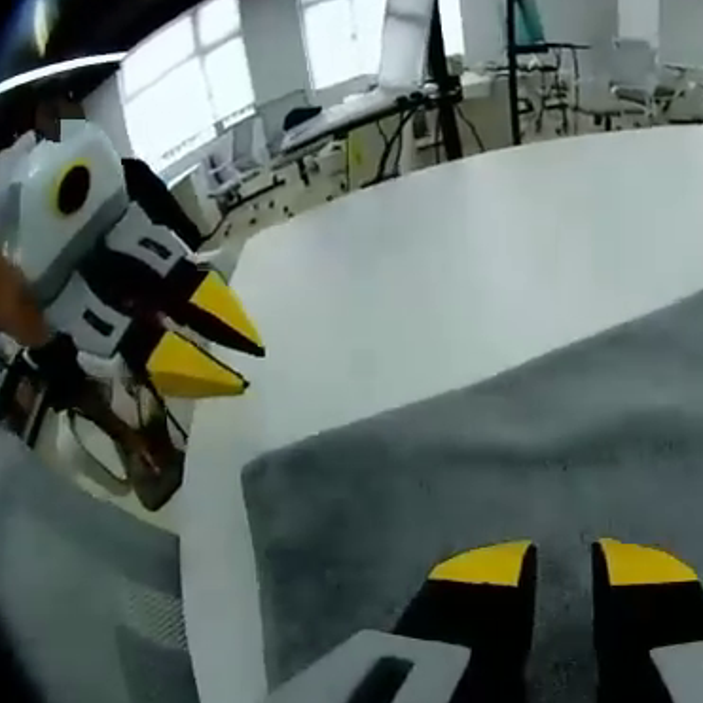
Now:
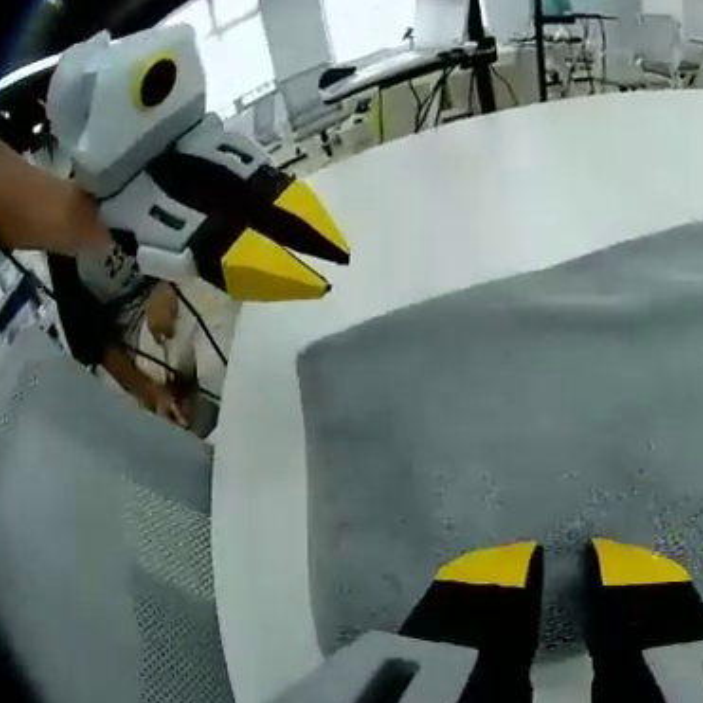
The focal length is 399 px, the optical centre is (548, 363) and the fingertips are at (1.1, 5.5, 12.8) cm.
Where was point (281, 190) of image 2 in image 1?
[196, 286]
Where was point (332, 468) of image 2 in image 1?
[284, 587]
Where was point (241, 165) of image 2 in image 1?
[160, 261]
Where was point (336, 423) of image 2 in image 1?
[277, 541]
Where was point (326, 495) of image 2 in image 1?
[280, 615]
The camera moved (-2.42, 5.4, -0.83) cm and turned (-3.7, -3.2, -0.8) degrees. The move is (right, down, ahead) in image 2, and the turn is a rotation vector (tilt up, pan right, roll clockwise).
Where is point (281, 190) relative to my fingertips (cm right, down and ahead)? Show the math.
Same point in image 1: (196, 286)
Lens distortion: too large to triangulate
Estimated depth ≈ 15.5 cm
Right of the camera ≈ -13.6 cm
Down from the camera ≈ -8.8 cm
Offset = (right, down, depth) − fingertips = (-13.6, -8.8, 15.5) − (1.1, 5.5, 12.8) = (-14.7, -14.3, 2.7) cm
Between the fingers? no
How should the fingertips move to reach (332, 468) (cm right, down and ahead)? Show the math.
Same point in image 1: (284, 587)
Lens distortion: too large to triangulate
Estimated depth ≈ 16.3 cm
Right of the camera ≈ -10.2 cm
Down from the camera ≈ 5.0 cm
Offset = (right, down, depth) − fingertips = (-10.2, 5.0, 16.3) − (1.1, 5.5, 12.8) = (-11.3, -0.5, 3.5) cm
Between the fingers? no
